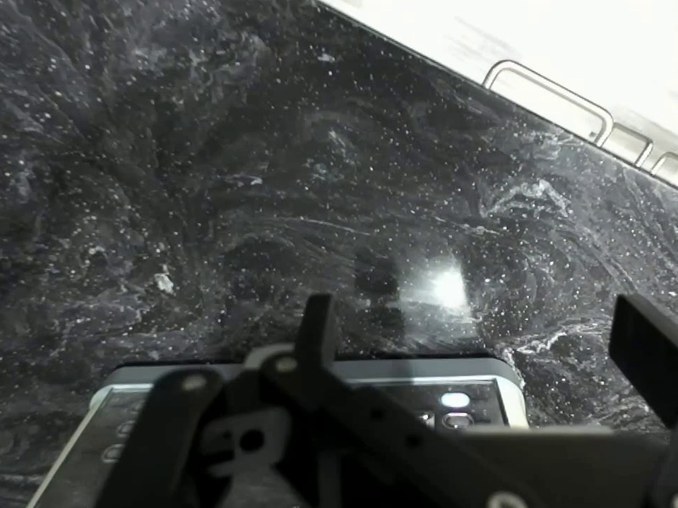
Which is nearer to us in this shot, the counter @ (199, 176) or the spot at pixel (472, 475)? Reply in plain English.
Answer: In this photo, of the counter @ (199, 176) and the spot at pixel (472, 475), the one closer to the camera is the spot at pixel (472, 475).
does the camera sit more than 60cm from the button @ (455, 400)
Answer: no
I'd like the distance from the camera to the spot at pixel (150, 336). Reply in plain English.
Answer: The depth at the spot at pixel (150, 336) is 33.5cm.
